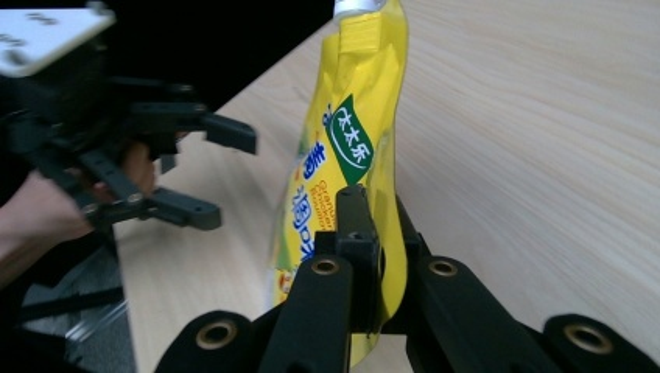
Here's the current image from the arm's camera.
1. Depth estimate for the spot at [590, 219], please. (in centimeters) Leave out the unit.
19.3
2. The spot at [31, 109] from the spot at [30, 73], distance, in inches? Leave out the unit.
0.9
